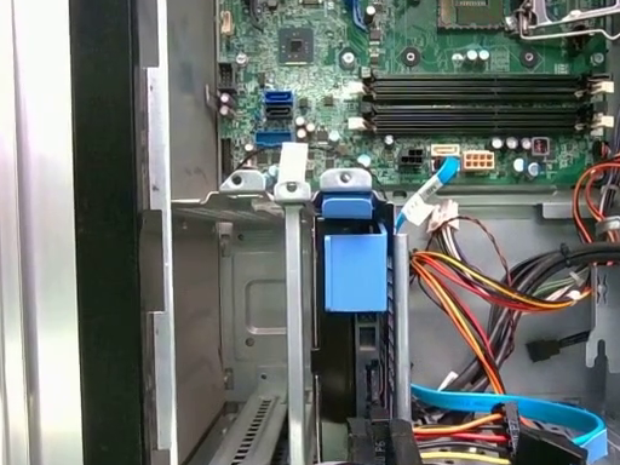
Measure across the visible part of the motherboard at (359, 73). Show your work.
Physical size ≈ 24.1 cm
Edge pixels: (219, 73), (603, 73)
Size in the image = 603 − 219 = 384 px
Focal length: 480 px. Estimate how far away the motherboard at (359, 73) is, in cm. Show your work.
Distance from the camera = focal length × physical size / size in the image = 480 × 24.1 / 384 = 30.1 cm
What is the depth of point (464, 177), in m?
0.31
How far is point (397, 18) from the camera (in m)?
0.30
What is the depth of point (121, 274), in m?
0.14
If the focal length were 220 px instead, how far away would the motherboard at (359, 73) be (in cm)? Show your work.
Distance from the camera = focal length × physical size / size in the image = 220 × 24.1 / 384 = 13.8 cm
